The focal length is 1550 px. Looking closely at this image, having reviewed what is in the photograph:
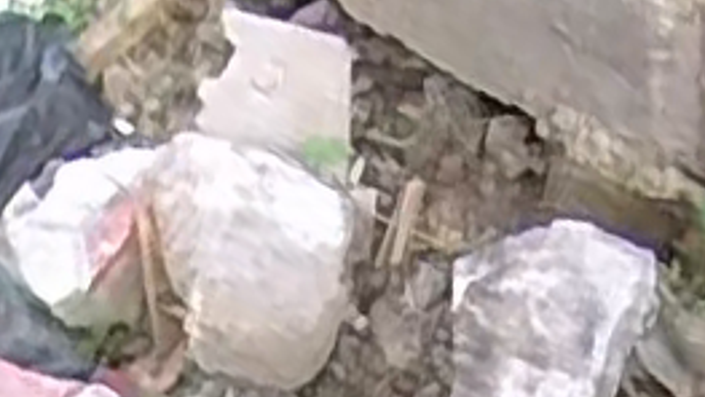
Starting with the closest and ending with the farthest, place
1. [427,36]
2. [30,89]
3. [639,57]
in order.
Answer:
[639,57] → [427,36] → [30,89]

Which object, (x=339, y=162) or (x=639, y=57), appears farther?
(x=339, y=162)

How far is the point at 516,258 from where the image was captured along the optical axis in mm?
851

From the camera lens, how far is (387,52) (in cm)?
102.5

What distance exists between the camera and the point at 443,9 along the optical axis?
0.890m

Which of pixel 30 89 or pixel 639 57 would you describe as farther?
pixel 30 89

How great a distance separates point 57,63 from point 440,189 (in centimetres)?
28.7

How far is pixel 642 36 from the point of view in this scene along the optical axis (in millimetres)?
786

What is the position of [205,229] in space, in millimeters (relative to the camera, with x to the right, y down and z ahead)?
(-85, 17, 906)

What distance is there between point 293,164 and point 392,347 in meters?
0.135

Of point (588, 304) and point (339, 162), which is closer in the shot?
point (588, 304)

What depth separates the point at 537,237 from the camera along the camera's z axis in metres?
0.860

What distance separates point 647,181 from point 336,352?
0.207 metres

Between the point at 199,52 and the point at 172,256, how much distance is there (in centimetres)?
21.3

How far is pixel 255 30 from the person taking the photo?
3.299 ft

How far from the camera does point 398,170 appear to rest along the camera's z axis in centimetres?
100.3

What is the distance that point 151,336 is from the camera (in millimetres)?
955

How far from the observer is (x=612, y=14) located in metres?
0.788

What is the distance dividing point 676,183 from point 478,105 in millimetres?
142

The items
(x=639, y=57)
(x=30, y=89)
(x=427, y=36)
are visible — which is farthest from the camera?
(x=30, y=89)

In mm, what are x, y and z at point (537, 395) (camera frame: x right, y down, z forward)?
(92, 97, 772)

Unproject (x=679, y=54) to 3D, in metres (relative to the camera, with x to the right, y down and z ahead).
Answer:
(0.166, -0.072, 0.777)

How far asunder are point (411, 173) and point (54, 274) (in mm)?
229
